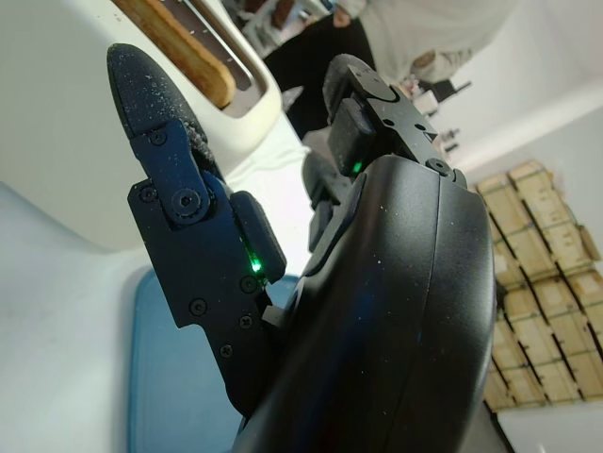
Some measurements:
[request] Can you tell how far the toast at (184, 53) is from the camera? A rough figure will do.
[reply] ~148 mm
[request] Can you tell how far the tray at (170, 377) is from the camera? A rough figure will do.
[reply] ~217 mm
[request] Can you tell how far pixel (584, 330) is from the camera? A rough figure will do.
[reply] ~1934 mm
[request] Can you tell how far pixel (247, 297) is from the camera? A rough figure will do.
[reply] ~68 mm
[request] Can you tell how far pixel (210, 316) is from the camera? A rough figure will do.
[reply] ~67 mm
